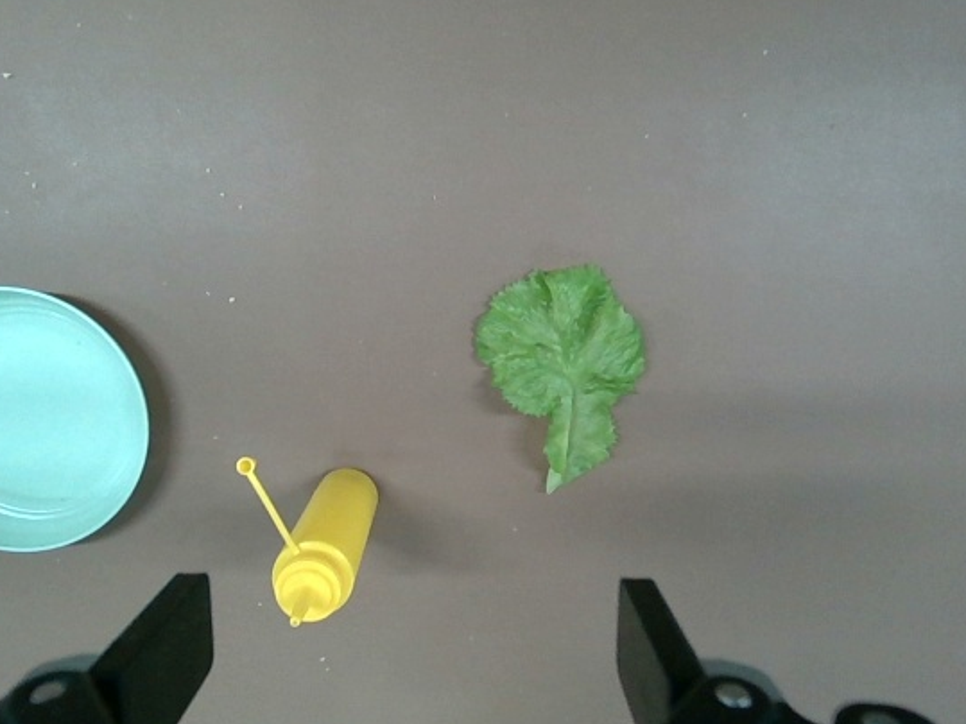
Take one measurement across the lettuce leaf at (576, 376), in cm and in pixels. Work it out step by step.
Physical size: about 14.2 cm
Edge pixels: (525, 278), (612, 445)
Apparent size = sqrt((612 - 525)^2 + (445 - 278)^2) = 188 px
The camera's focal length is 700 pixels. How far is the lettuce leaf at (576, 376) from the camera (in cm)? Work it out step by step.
Distance from the camera = focal length * physical size / apparent size = 700 * 14.2 / 188 = 52.9 cm
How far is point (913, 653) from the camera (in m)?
0.557
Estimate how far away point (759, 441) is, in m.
0.533
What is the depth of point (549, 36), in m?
0.493
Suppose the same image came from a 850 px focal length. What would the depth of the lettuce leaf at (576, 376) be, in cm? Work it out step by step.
Distance from the camera = focal length * physical size / apparent size = 850 * 14.2 / 188 = 64.2 cm
